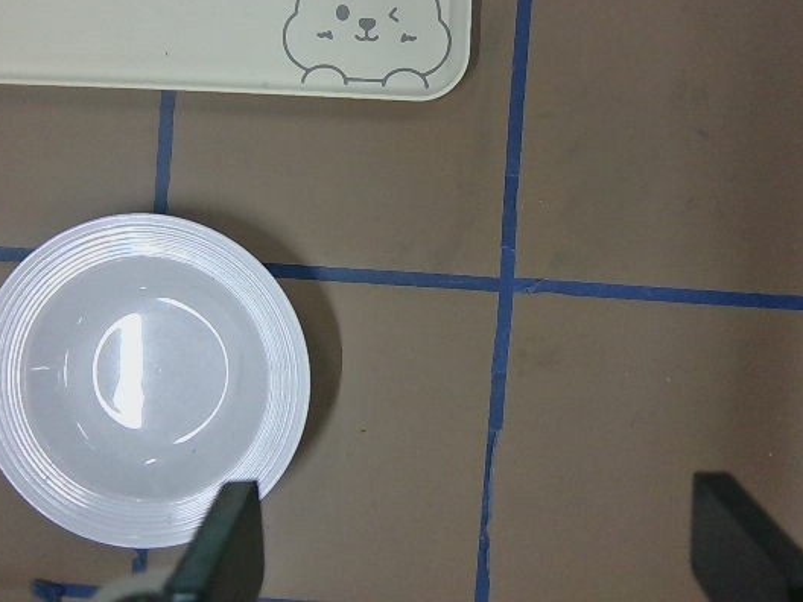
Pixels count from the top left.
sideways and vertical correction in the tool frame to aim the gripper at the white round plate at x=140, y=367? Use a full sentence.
The alignment correction needed for the white round plate at x=140, y=367 in the end effector's frame is 20.7 centimeters to the left and 6.9 centimeters down.
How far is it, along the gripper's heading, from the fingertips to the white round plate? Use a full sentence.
Depth-wise, along the approach, the white round plate lies in front of the fingers by 32.6 centimeters.
